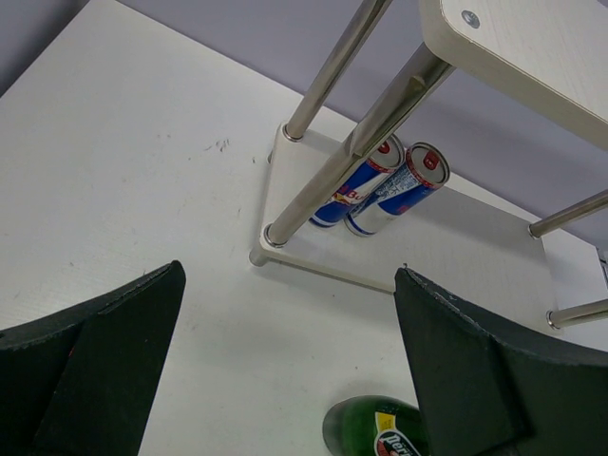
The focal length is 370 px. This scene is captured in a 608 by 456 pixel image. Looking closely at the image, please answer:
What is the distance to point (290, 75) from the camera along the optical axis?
2.000 feet

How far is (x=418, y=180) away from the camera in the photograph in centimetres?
37.9

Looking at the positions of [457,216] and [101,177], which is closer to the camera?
[101,177]

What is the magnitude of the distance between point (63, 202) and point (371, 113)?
1.117 ft

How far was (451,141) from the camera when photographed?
656mm

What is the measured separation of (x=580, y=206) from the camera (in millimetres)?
574

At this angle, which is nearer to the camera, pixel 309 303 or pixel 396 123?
pixel 396 123

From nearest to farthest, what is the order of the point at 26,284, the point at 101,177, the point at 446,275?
the point at 26,284 < the point at 101,177 < the point at 446,275

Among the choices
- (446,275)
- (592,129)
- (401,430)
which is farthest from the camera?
(446,275)

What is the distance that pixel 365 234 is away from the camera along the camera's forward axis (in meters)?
0.468

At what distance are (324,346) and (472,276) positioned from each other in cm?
24.1

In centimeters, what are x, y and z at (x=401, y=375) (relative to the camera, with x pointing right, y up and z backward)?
(13.0, -19.1, -48.7)

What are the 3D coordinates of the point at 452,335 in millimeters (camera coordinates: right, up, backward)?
(37, -26, -92)

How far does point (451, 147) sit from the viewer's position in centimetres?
66.8

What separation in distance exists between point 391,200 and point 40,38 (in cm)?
48.5

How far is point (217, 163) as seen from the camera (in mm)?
501

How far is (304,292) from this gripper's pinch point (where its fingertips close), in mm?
334

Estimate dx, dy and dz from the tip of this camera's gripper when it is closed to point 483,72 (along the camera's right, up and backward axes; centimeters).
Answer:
(10.5, 10.4, -5.3)

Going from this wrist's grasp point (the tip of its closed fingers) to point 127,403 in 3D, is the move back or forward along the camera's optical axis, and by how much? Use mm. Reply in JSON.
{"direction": "back", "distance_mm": 45}

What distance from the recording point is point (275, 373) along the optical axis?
0.419m

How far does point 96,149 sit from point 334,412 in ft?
1.343

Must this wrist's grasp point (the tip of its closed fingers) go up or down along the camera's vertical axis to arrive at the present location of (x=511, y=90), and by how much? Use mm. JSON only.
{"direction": "up", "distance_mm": 97}

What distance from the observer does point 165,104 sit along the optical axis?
19.88 inches

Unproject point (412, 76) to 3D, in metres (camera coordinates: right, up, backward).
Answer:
(0.067, 0.094, -0.225)

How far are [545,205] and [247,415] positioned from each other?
0.716m

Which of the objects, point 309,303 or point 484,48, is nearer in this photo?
point 484,48

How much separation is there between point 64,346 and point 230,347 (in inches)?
13.79
